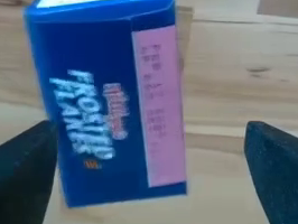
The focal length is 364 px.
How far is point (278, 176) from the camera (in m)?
0.088
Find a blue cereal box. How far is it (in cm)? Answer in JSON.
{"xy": [104, 84], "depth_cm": 10.0}
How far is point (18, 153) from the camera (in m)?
0.079
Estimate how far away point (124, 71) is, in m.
0.100
